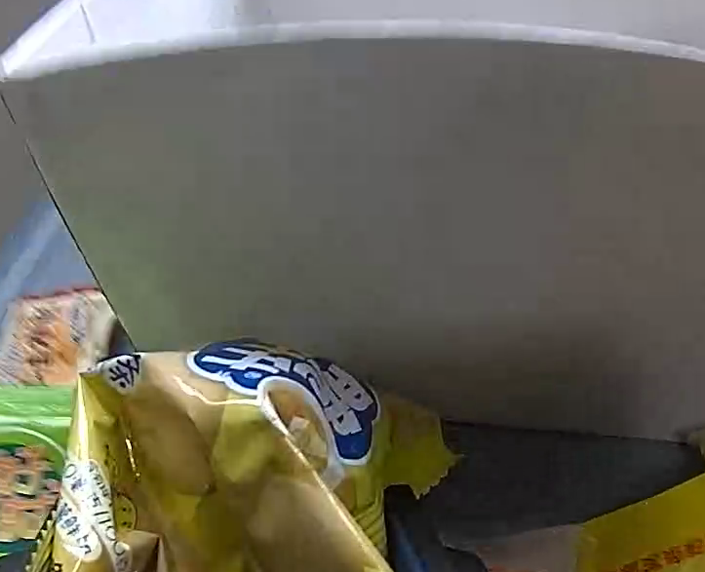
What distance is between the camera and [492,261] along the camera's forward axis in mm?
130

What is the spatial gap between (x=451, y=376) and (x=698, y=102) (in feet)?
0.325

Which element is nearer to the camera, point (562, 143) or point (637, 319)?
point (562, 143)

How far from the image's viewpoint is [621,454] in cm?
16.6

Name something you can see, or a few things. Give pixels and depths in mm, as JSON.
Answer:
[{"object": "crumpled yellow chip bag", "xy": [223, 501], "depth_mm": 87}, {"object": "white box wall", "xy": [487, 218], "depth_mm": 121}]

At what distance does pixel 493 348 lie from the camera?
151 mm

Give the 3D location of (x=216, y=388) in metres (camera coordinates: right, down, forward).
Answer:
(-0.021, 0.016, 0.092)

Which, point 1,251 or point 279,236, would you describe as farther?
point 1,251

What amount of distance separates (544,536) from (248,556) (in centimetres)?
8.7

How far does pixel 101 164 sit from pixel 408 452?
94mm

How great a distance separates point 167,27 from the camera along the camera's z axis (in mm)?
193

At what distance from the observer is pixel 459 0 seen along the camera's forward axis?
0.273 metres

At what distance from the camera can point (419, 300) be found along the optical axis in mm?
144

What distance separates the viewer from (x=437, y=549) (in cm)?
9.0

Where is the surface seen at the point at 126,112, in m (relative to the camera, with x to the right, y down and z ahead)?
(-0.045, -0.037, 0.115)

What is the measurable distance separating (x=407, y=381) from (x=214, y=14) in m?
0.170

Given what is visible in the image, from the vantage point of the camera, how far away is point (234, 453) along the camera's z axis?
3.41 inches

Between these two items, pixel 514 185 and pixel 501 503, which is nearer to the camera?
pixel 514 185
